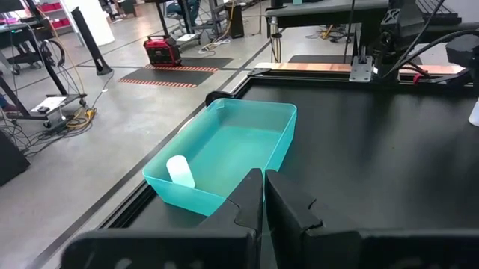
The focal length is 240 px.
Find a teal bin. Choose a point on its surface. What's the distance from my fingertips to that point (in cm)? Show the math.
Where the fingertips would meet: at (264, 179), depth ≈ 11.0 cm
Teal bin: at (235, 140), depth ≈ 51.4 cm
Ahead = object depth − fingertip depth = 51.4 − 11.0 = 40.4 cm
Right of the fingertips ≈ -2.3 cm
Down from the fingertips ≈ -1.0 cm
Distance = √(ahead² + right² + down²) = √(40.4² + (-2.3)² + (-1.0)²) = 40.5 cm
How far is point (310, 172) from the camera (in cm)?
41.0
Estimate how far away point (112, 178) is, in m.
1.750
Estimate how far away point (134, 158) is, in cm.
190.2
